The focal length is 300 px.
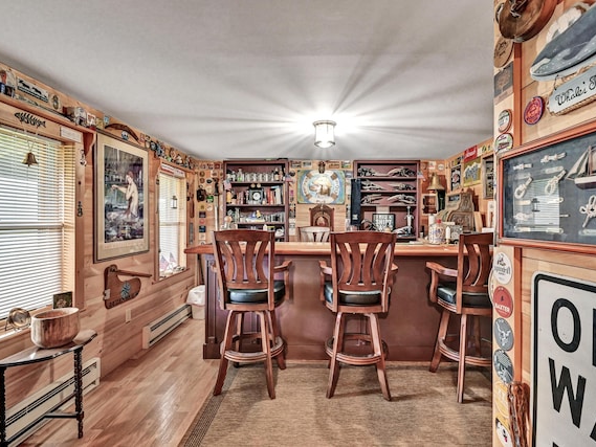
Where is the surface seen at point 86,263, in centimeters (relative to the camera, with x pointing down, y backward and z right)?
(33, -254, -174)

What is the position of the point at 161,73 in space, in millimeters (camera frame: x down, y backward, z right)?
(-999, -2045, -906)

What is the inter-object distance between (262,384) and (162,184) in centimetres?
290

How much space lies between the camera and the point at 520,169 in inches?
33.8

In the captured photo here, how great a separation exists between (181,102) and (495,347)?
265cm

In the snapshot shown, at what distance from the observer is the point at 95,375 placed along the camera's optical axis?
8.29 feet

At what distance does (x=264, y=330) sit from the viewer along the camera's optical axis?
2228 mm

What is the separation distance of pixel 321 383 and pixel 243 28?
2.44 meters

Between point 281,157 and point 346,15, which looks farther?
point 281,157

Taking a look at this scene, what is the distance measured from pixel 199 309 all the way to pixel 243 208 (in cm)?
189

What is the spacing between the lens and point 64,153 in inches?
94.0

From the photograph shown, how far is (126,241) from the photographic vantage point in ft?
10.1

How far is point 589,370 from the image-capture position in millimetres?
669

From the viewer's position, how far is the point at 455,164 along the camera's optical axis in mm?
4554

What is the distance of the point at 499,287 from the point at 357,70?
5.17ft

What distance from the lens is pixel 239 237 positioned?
2.03 meters

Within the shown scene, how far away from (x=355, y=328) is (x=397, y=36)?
221 cm

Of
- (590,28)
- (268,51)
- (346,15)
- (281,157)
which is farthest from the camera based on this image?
(281,157)

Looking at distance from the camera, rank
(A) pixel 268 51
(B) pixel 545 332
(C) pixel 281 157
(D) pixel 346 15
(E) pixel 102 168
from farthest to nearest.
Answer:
(C) pixel 281 157
(E) pixel 102 168
(A) pixel 268 51
(D) pixel 346 15
(B) pixel 545 332

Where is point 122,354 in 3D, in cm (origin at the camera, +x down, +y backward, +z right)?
(124, -291, -166)

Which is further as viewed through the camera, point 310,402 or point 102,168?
point 102,168

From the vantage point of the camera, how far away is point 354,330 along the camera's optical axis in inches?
105

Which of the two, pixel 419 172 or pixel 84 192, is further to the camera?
pixel 419 172
